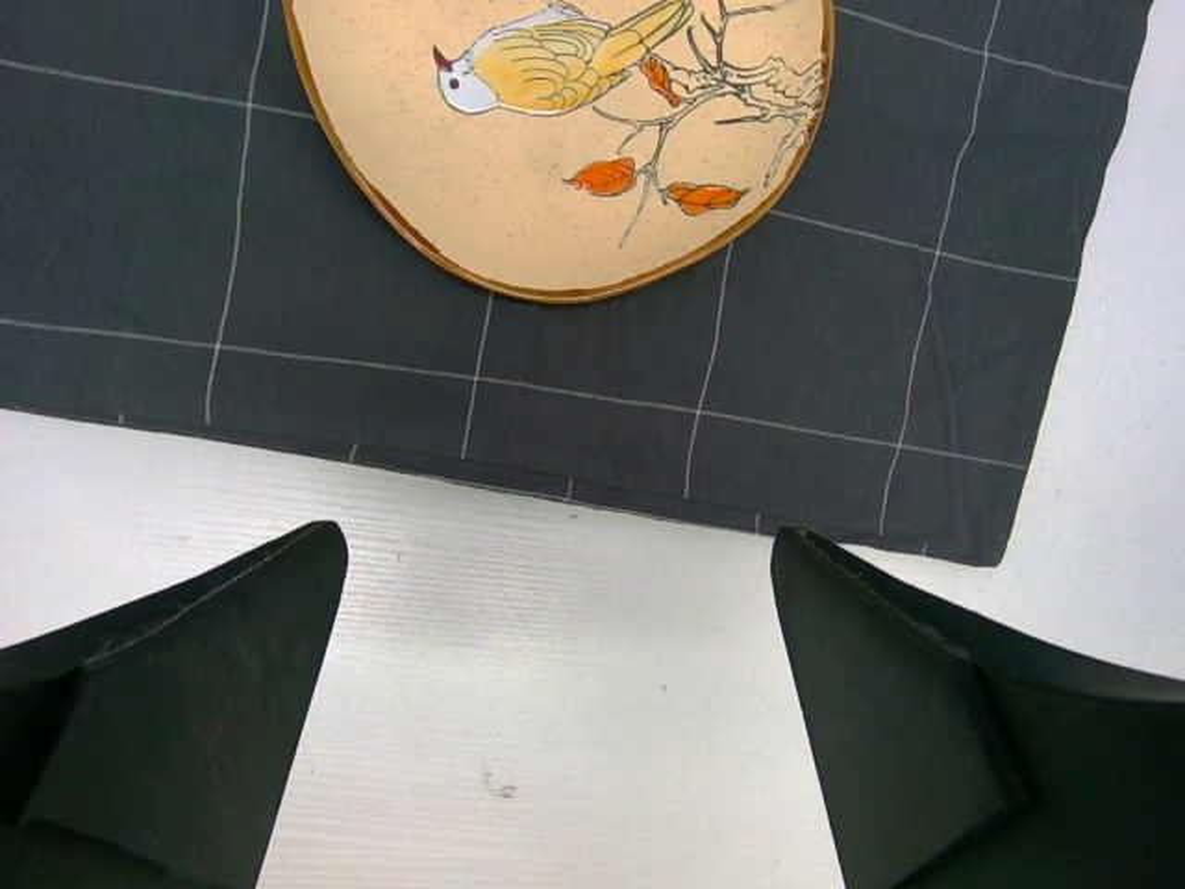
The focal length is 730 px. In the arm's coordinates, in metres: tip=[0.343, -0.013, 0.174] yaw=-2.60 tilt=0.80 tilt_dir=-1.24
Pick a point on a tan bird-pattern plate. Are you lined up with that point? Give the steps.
Tan bird-pattern plate: at (565, 152)
Where the gripper would land if it went straight down: (493, 459)
Error right in the image ≈ 0.028 m
Error up in the image ≈ 0.120 m
Image right, in the arm's axes = (cos(yaw), sin(yaw)) = (cos(-2.60), sin(-2.60)) = (-0.857, -0.516)
Image up, in the arm's axes = (-sin(yaw), cos(yaw)) = (0.516, -0.857)
Move = error right × image right + error up × image up = 0.028 × (-0.857, -0.516) + 0.120 × (0.516, -0.857) = (0.038, -0.117) m
Goal = tip + move = (0.343, -0.013) + (0.038, -0.117) = (0.381, -0.130) m
Length of the move = √(0.038² + (-0.117)²) = 0.123 m
Lined up (within 0.02 m)? 0.123 ≥ 0.02, so no
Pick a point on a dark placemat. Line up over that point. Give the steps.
Dark placemat: at (841, 375)
Where the gripper would land if it went straight down: (493, 459)
Error right in the image ≈ 0.154 m
Error up in the image ≈ 0.036 m
Image right, in the arm's axes = (cos(yaw), sin(yaw)) = (cos(-2.60), sin(-2.60)) = (-0.857, -0.516)
Image up, in the arm's axes = (-sin(yaw), cos(yaw)) = (0.516, -0.857)
Move = error right × image right + error up × image up = 0.154 × (-0.857, -0.516) + 0.036 × (0.516, -0.857) = (-0.113, -0.110) m
Goal = tip + move = (0.343, -0.013) + (-0.113, -0.110) = (0.230, -0.123) m
Length of the move = √((-0.113)² + (-0.110)²) = 0.158 m
Already lined up (within 0.02 m)? 0.158 ≥ 0.02, so no
